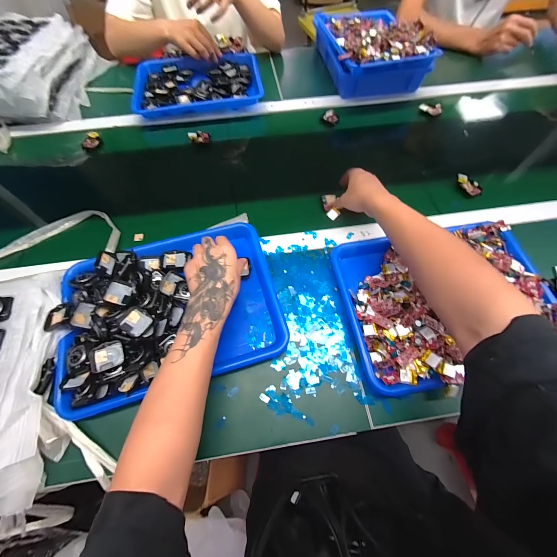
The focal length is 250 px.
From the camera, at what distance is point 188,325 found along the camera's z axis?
1.020ft

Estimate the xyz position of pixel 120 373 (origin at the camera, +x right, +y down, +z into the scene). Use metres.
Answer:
(-0.224, 0.134, 0.352)

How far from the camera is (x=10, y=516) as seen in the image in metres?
0.30

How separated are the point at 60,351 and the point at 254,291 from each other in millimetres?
298

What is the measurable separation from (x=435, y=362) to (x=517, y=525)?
169 millimetres

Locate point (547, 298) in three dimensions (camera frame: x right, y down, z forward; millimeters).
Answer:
(426, 32, 394)

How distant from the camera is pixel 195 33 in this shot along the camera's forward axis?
0.63 meters

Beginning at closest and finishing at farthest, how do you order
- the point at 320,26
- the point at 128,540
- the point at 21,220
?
the point at 128,540 → the point at 320,26 → the point at 21,220

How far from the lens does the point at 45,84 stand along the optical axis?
0.59 metres

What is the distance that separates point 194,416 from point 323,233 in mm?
365

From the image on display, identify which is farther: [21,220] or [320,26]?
[21,220]

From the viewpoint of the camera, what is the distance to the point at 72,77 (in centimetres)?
67.0

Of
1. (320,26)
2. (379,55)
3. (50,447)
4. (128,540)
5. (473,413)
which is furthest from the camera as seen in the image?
(320,26)

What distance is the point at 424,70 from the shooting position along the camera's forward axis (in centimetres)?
62.0

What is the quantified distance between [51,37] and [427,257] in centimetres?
100.6

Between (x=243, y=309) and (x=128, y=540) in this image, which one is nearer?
(x=128, y=540)

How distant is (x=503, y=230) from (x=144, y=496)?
641mm

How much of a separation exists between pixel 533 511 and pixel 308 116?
753 millimetres

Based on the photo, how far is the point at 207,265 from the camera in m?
0.36

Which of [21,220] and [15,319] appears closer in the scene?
[15,319]

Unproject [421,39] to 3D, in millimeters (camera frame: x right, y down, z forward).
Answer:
(337, -564, 586)

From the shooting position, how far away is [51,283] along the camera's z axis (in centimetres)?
39.5

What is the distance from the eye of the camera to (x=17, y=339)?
0.35 meters
